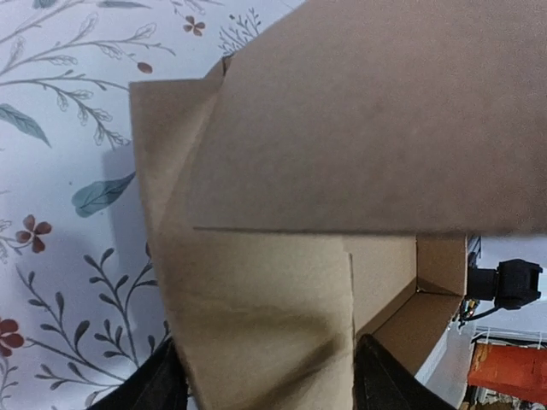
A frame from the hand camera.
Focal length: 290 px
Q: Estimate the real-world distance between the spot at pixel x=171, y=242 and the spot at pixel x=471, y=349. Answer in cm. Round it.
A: 89 centimetres
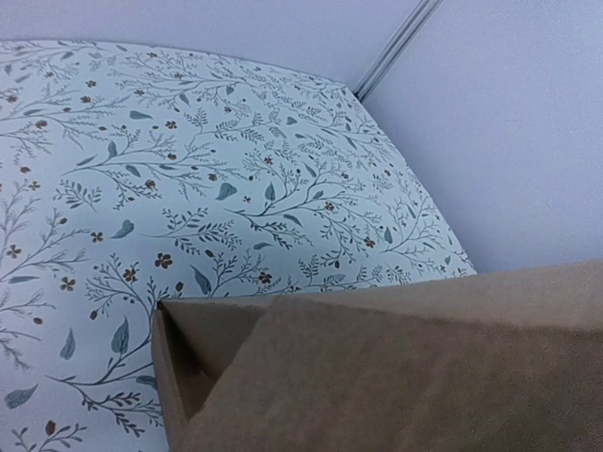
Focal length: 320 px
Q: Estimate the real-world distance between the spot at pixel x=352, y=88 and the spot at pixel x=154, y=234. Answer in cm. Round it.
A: 70 centimetres
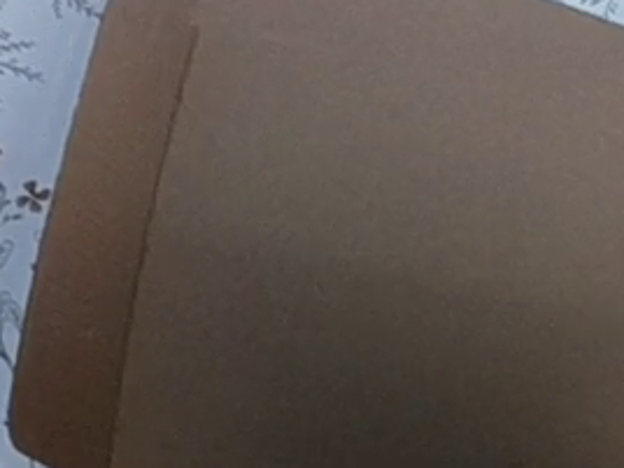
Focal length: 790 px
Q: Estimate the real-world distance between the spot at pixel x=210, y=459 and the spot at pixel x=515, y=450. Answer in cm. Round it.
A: 11 centimetres
